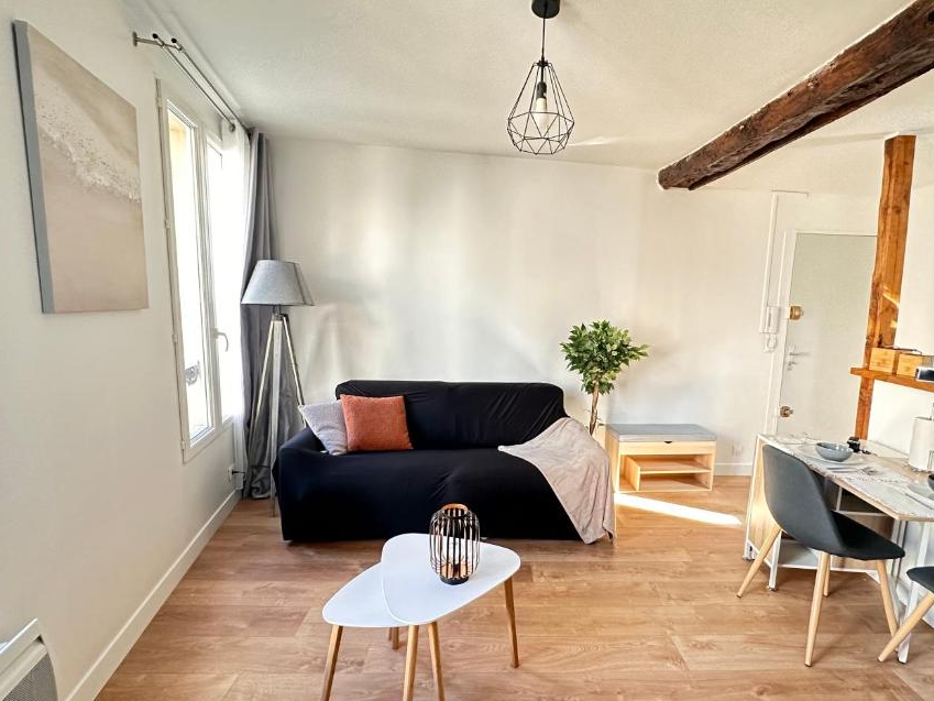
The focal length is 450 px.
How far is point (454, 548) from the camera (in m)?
1.51
